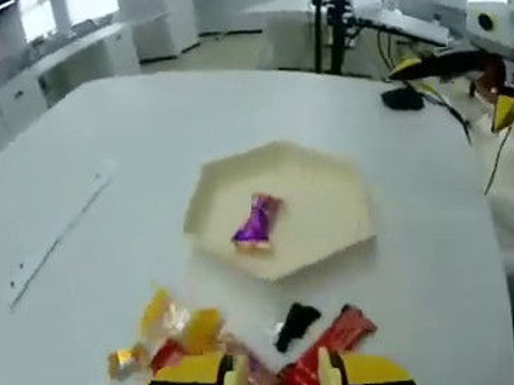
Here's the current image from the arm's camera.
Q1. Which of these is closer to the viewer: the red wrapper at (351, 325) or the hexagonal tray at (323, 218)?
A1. The red wrapper.

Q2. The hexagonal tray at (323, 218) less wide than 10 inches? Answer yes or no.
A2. Yes.

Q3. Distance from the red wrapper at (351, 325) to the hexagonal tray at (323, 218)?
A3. About 13.7 centimeters.

